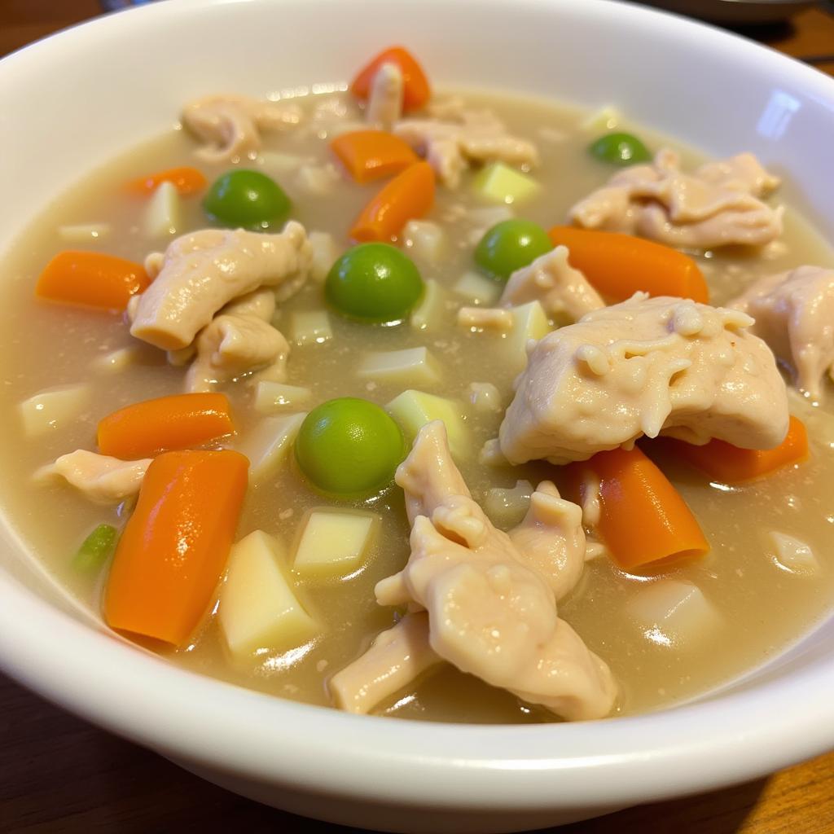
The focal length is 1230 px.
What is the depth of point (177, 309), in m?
0.131
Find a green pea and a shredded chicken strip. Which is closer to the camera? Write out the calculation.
Green pea: at (349, 447), depth ≈ 12.1 cm
Shredded chicken strip: at (686, 203), depth ≈ 16.2 cm
Depths: 12.1 < 16.2
Answer: green pea
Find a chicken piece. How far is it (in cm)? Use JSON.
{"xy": [491, 589], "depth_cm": 10.1}
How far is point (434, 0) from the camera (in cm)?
19.1
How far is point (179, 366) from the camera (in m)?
0.137
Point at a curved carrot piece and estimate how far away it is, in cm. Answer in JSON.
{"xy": [176, 545], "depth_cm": 11.1}
